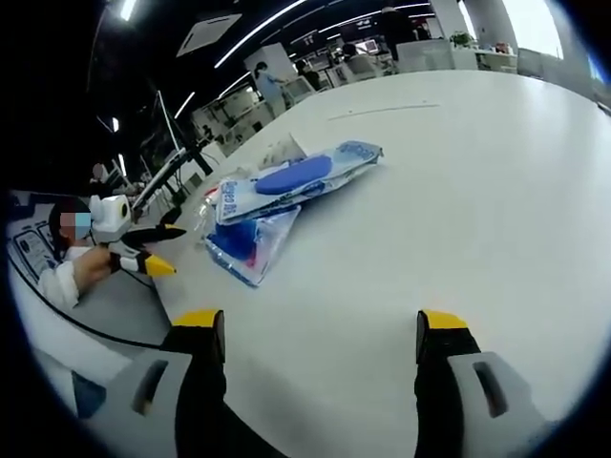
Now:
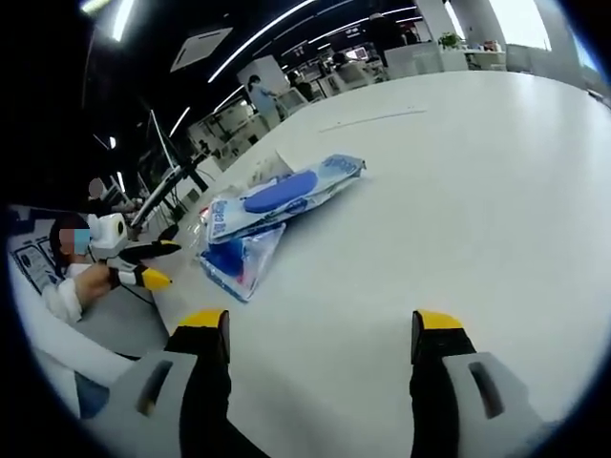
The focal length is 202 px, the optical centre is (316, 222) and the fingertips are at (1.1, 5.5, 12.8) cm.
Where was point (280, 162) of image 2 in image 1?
[293, 145]
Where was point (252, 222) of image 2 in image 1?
[266, 204]
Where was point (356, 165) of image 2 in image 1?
[374, 152]
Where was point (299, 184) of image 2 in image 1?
[313, 168]
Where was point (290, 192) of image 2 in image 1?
[304, 175]
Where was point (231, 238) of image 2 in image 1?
[243, 219]
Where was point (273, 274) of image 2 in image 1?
[285, 258]
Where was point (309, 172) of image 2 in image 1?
[324, 156]
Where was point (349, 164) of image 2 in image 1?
[366, 151]
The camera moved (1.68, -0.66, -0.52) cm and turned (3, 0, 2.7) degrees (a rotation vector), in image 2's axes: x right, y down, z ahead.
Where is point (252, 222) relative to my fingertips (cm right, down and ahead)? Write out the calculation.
Same point in image 1: (266, 204)
Lens distortion: small
Without the rotation = (266, 204) rotated by (-3, 0, -2.7) degrees = (266, 217)
Shift in x = 266 - 252 = 14 px
Pixels from centre = 266 - 316 = -50 px
Depth = (focal length × move right - pixels from centre × move ahead) / shift = (202 × 1.68 - (-50) × (-0.52)) / 14 = (339.36 - 26) / 14 = 313.36 / 14 = 22.4 cm
Right of the camera ≈ -7.4 cm
Down from the camera ≈ 0.0 cm
From the fingertips = (right, down, depth) - fingertips = (-7.4, 0.0, 22.4) - (1.1, 5.5, 12.8) = (-8.5, -5.5, 9.6) cm
Is that point where the fingertips would close? no
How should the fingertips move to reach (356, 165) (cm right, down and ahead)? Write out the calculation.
Same point in image 1: (374, 152)
Lens distortion: too large to triangulate
Depth ≈ 24.7 cm
Right of the camera ≈ 5.1 cm
Down from the camera ≈ -7.2 cm
From the fingertips = (right, down, depth) - fingertips = (5.1, -7.2, 24.7) - (1.1, 5.5, 12.8) = (4.0, -12.7, 11.9) cm
Is that point where the fingertips would close? no
